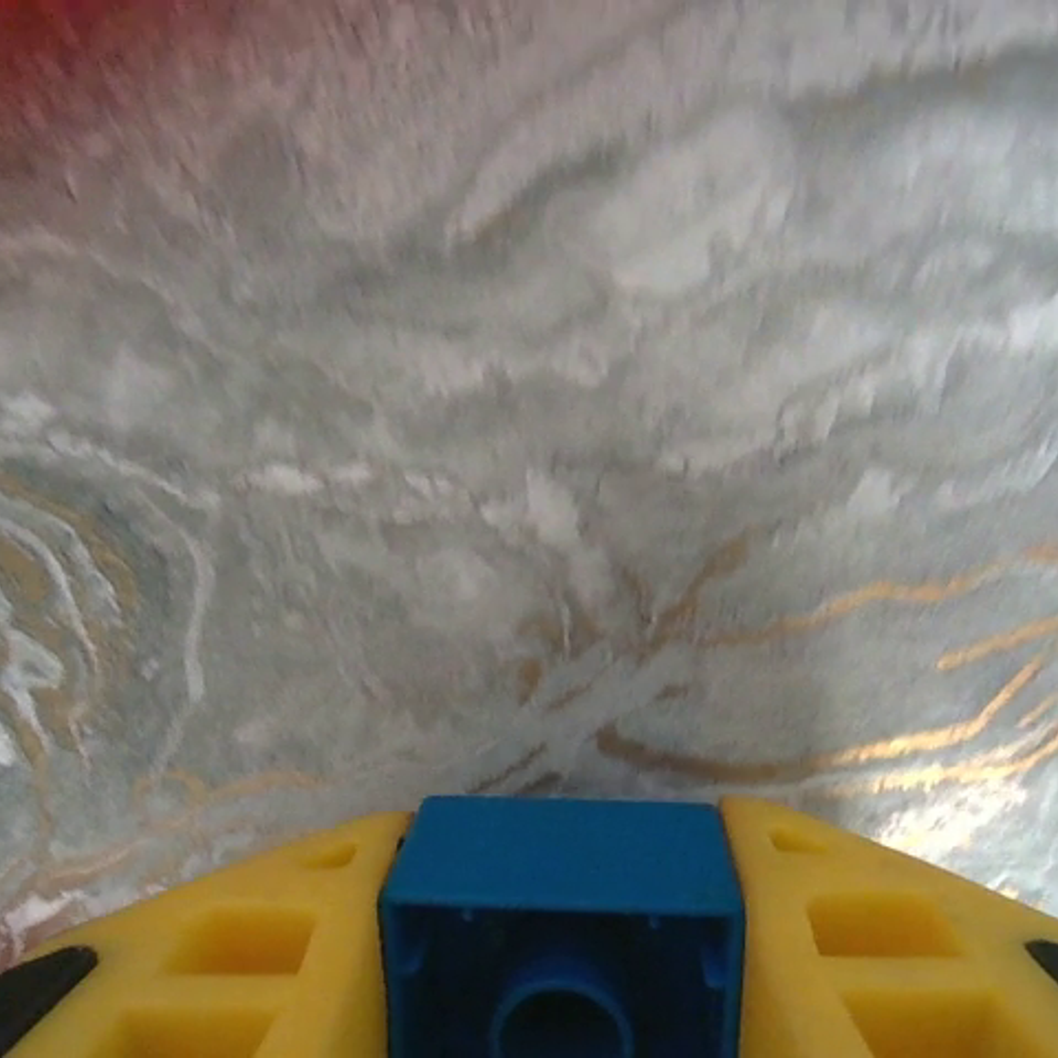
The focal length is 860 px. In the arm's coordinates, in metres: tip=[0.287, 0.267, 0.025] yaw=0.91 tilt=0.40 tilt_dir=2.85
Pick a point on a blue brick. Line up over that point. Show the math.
Blue brick: at (563, 924)
Spot straight below the gripper: (559, 855)
Gap right in the picture ≈ 0.003 m
Gap up in the picture ≈ 0.003 m
Picture right, in the arm's axes = (cos(yaw), sin(yaw)) = (cos(0.91), sin(0.91)) = (0.614, 0.790)
Picture up, in the arm's axes = (-sin(yaw), cos(yaw)) = (-0.790, 0.614)
Move = gap right × picture right + gap up × picture up = 0.003 × (0.614, 0.790) + 0.003 × (-0.790, 0.614) = (-0.001, 0.004) m
New position = tip + move = (0.287, 0.267) + (-0.001, 0.004) = (0.286, 0.271) m
Length of the move = √((-0.001)² + 0.004²) = 0.004 m
Lined up already (within 0.02 m)? 0.004 < 0.02, so yes
